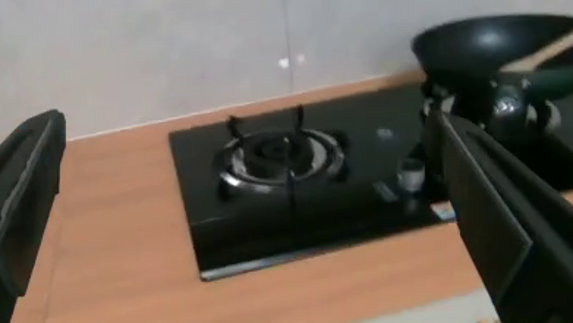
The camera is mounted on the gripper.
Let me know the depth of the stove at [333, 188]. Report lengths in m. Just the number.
0.734
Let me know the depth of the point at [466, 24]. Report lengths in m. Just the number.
0.959
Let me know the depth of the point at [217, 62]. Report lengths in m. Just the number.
0.944
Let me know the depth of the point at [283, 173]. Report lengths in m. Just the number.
0.755
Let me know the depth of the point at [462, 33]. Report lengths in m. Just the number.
0.956
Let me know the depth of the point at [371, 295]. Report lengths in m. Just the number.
0.580
